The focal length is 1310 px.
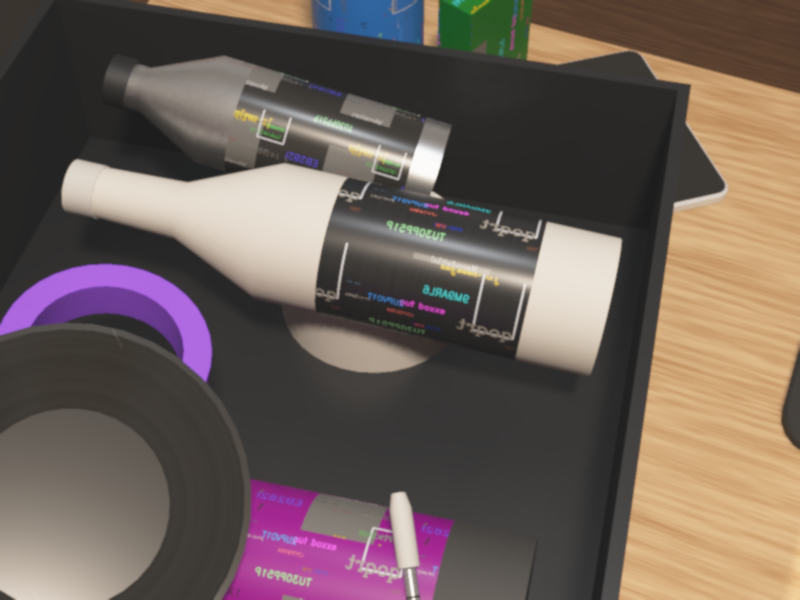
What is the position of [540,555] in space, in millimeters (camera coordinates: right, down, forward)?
(74, 135, 690)

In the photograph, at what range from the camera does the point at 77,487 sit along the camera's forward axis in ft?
1.945

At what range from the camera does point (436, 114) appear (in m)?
0.813

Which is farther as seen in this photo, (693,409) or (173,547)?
(693,409)

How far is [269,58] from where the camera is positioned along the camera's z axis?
0.811 meters

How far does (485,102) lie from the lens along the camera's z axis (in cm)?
79.7

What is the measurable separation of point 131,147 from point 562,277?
14.41 inches

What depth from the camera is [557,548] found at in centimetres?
69.3

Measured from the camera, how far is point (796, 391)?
2.465 feet

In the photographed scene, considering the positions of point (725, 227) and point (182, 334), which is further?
point (725, 227)

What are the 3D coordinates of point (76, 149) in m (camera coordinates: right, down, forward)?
(-0.219, -0.102, 0.885)

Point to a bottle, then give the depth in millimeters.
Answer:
(277, 121), 731 millimeters

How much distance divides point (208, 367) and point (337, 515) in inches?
3.89

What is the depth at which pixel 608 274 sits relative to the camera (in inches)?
26.17

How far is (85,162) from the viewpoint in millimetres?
723

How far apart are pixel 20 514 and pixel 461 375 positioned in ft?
0.922

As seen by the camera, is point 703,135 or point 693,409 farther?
point 703,135

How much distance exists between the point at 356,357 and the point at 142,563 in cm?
21.2
